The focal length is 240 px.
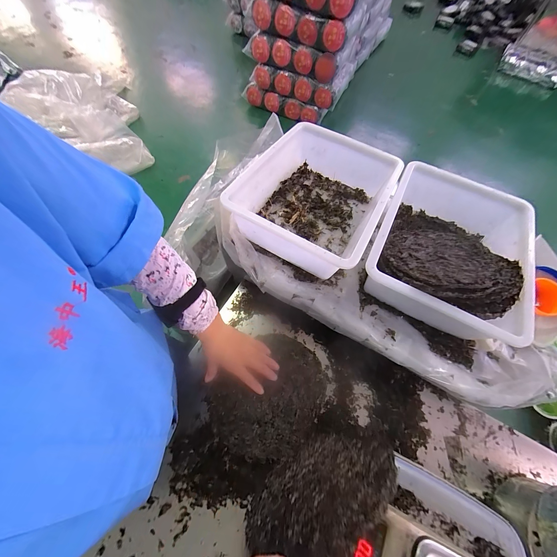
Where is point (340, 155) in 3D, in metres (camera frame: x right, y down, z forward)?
(0.161, -0.318, 0.618)

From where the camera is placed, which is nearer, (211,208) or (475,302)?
(475,302)

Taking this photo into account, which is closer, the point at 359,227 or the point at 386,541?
the point at 386,541

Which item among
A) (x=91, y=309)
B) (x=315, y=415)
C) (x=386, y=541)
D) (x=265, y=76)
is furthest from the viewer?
(x=265, y=76)

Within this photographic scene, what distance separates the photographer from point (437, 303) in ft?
1.33

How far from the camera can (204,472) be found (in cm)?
49.8

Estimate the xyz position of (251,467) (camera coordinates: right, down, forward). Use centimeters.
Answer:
(-5.8, 40.2, 50.8)

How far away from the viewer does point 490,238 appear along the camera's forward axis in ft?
2.00

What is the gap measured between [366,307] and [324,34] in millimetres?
2136

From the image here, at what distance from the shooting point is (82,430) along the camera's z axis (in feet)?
0.58

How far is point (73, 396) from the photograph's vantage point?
0.576ft

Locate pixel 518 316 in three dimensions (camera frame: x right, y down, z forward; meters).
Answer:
(0.411, 0.065, 0.409)

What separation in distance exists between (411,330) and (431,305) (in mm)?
107

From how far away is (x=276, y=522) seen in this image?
11.09 inches

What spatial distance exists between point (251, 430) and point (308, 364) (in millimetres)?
171

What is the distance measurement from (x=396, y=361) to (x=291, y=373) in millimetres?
220

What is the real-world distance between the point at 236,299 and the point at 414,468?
52.0 centimetres

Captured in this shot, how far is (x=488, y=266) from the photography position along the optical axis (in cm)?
43.9

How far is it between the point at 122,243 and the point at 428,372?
0.57 m

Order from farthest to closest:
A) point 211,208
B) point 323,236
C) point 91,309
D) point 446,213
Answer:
point 211,208
point 446,213
point 323,236
point 91,309

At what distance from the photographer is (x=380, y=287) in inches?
17.73

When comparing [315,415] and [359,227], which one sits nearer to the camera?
[315,415]

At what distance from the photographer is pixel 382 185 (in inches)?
24.40
